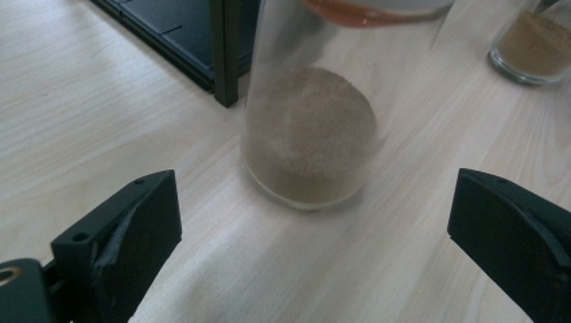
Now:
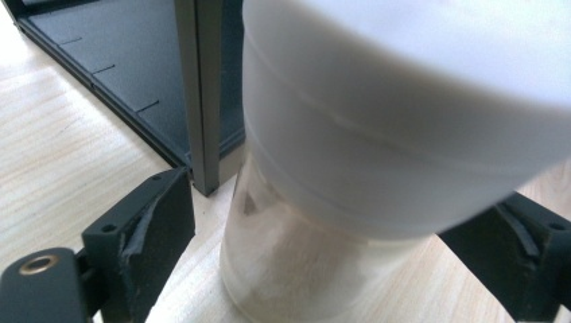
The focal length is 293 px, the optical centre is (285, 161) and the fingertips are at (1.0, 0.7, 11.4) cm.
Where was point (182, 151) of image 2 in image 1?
[204, 65]
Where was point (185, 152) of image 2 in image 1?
[207, 65]
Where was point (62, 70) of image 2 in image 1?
[92, 5]
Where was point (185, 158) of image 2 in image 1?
[207, 71]
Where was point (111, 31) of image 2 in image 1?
out of view
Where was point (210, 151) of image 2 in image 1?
[231, 65]
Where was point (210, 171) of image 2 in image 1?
[231, 86]
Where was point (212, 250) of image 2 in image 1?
[232, 149]
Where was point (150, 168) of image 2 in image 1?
[175, 85]
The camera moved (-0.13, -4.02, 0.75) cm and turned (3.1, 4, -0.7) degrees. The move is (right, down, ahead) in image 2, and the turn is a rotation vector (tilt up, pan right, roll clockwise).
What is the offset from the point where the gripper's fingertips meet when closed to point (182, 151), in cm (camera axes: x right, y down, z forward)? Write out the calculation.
Same point in image 1: (204, 65)
Lens distortion: small
Corrected for the turn = (204, 65) rotated by (-3.1, -4, 0.7) degrees = (184, 79)
Shift in y = 79 − 151 = -72 px
Pixels from centre = 79 − 161 = -82 px
Depth = (focal length × move down − pixels from centre × move ahead) ÷ shift = (293 × (-4.02) − (-82) × 0.75) ÷ (-72) = (-1177.86 − (-61.5)) ÷ (-72) = -1116.36 ÷ (-72) = 15.5 cm
Right of the camera = (x − centre x) × depth ÷ focal length = (182 − 285) × 15.5 ÷ 293 = -5.4 cm
Down from the camera = (y − centre y) × depth ÷ focal length = (151 − 161) × 15.5 ÷ 293 = -0.5 cm
From the fingertips = (right, down, depth) − fingertips = (-5.4, -0.5, 15.5) − (1.0, 0.7, 11.4) = (-6.4, -1.2, 4.1) cm
Would closing now pinch that exact spot? no
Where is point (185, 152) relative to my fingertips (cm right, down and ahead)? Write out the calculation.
Same point in image 1: (207, 65)
Lens distortion: small
Corrected for the turn = (207, 65) rotated by (-3.1, -4, 0.7) degrees = (187, 79)
Shift in y = 79 − 152 = -73 px
Pixels from centre = 79 − 161 = -82 px
Depth = (focal length × move down − pixels from centre × move ahead) ÷ shift = (293 × (-4.02) − (-82) × 0.75) ÷ (-73) = (-1177.86 − (-61.5)) ÷ (-73) = -1116.36 ÷ (-73) = 15.3 cm
Right of the camera = (x − centre x) × depth ÷ focal length = (185 − 285) × 15.3 ÷ 293 = -5.2 cm
Down from the camera = (y − centre y) × depth ÷ focal length = (152 − 161) × 15.3 ÷ 293 = -0.5 cm
From the fingertips = (right, down, depth) − fingertips = (-5.2, -0.5, 15.3) − (1.0, 0.7, 11.4) = (-6.2, -1.2, 3.9) cm
Would closing now pinch that exact spot? no
